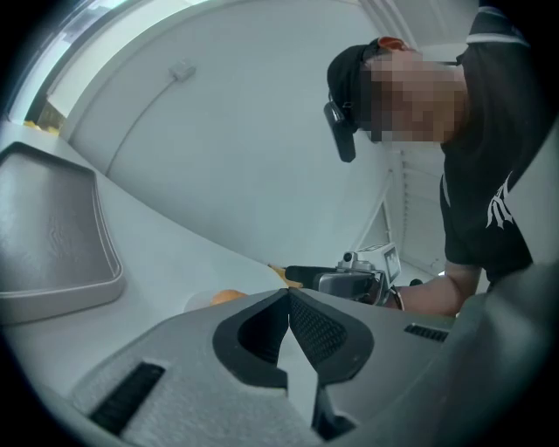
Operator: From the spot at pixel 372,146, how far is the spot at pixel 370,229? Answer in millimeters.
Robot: 1357 mm
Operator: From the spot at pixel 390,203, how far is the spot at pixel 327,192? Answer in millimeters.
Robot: 1943 mm
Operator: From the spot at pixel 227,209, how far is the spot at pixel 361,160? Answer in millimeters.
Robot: 1154 mm
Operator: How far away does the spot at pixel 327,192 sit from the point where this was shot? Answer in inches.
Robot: 35.2 in
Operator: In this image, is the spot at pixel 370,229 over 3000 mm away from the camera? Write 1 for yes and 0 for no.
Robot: 0
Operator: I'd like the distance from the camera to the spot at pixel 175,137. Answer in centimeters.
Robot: 37.0 cm
